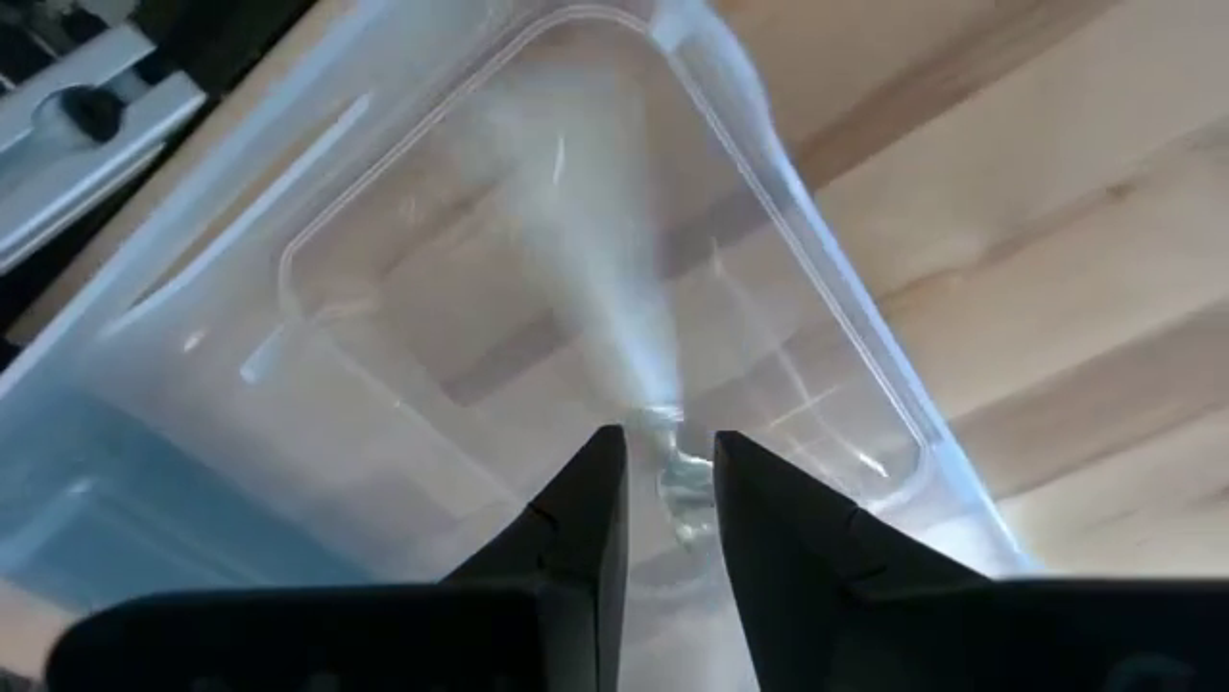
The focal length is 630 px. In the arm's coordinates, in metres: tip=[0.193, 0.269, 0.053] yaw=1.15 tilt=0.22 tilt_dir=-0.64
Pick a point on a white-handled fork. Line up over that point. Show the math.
White-handled fork: pixel (611, 289)
Spot straight below the gripper: (679, 304)
Error right in the picture ≈ -0.016 m
Error up in the picture ≈ 0.005 m
Picture right, in the arm's axes = (cos(yaw), sin(yaw)) = (cos(1.15), sin(1.15)) = (0.408, 0.913)
Picture up, in the arm's axes = (-sin(yaw), cos(yaw)) = (-0.913, 0.408)
Move = error right × picture right + error up × picture up = -0.016 × (0.408, 0.913) + 0.005 × (-0.913, 0.408) = (-0.011, -0.013) m
New position = tip + move = (0.193, 0.269) + (-0.011, -0.013) = (0.182, 0.256) m
Length of the move = √((-0.011)² + (-0.013)²) = 0.017 m
Lined up before moving (within 0.02 m)? 0.017 < 0.02, so yes
